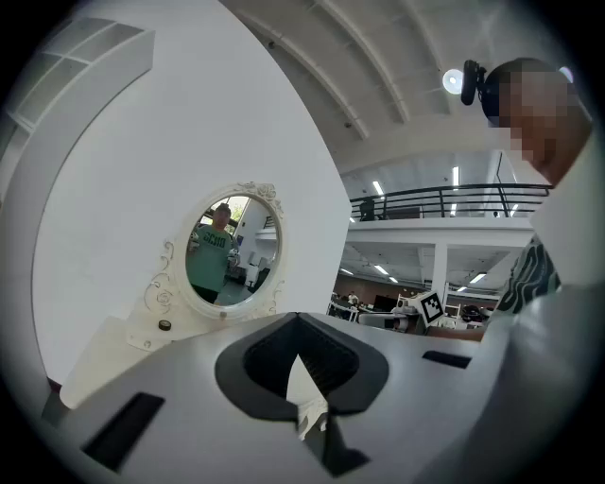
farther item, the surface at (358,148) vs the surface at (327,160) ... The surface at (358,148)
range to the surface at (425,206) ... 2.76 meters
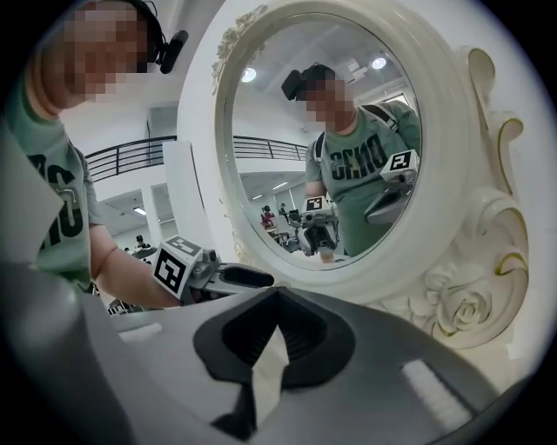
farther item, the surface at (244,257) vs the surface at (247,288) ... The surface at (244,257)
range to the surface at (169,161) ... 0.85 meters
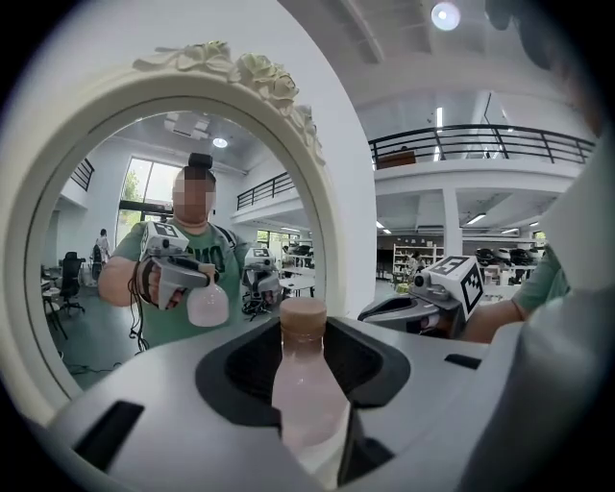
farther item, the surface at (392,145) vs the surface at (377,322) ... The surface at (392,145)
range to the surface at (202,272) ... 0.22 meters
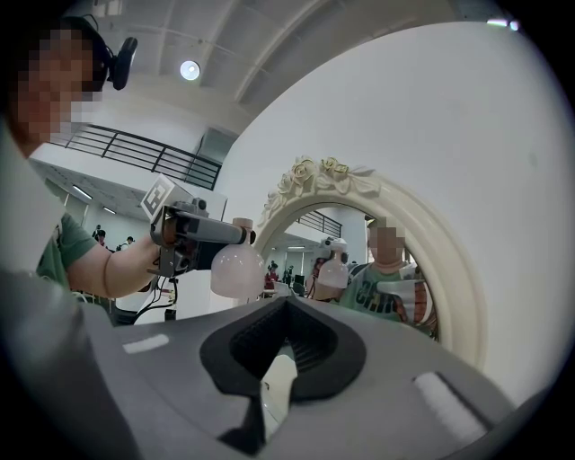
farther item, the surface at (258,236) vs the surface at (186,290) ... The surface at (186,290)
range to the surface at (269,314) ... 0.08 meters
